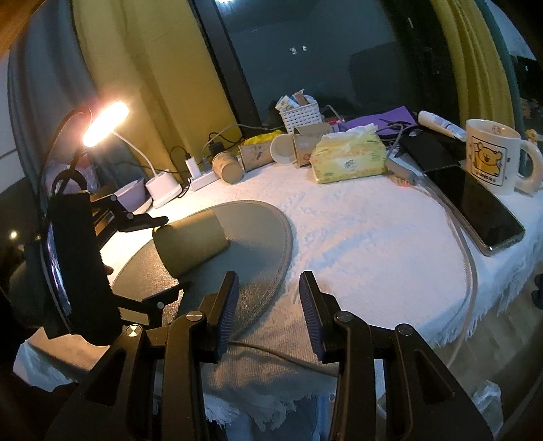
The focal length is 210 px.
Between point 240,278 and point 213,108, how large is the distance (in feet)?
1.729

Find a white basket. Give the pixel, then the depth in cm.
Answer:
(300, 117), 47.7 cm

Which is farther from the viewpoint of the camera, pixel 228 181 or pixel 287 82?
pixel 287 82

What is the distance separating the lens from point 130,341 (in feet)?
0.186

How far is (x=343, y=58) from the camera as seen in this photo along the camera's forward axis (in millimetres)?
561

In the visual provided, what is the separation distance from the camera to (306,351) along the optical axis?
0.132 metres

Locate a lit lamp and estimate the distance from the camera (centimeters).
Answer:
(105, 124), 35.7 centimeters

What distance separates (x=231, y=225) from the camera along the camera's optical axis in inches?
12.27

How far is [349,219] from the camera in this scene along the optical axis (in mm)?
233

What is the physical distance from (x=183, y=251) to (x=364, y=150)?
0.283 metres

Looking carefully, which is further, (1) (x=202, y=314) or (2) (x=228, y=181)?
(2) (x=228, y=181)

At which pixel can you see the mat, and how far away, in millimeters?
(258, 231), 274 millimeters

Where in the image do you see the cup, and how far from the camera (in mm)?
(192,243), 235 mm

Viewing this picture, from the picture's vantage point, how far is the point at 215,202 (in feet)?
1.413

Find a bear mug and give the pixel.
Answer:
[492,158]

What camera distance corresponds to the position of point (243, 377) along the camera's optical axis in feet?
0.416

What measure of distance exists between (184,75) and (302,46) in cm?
40.1

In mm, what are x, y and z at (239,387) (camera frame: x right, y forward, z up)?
(-23, 122, -122)

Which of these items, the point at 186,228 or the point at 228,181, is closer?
the point at 186,228

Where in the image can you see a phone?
[475,207]

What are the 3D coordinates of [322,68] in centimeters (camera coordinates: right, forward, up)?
(18.8, 57.1, 54.9)

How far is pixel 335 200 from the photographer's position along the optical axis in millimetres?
276

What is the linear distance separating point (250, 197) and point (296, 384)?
31.8cm
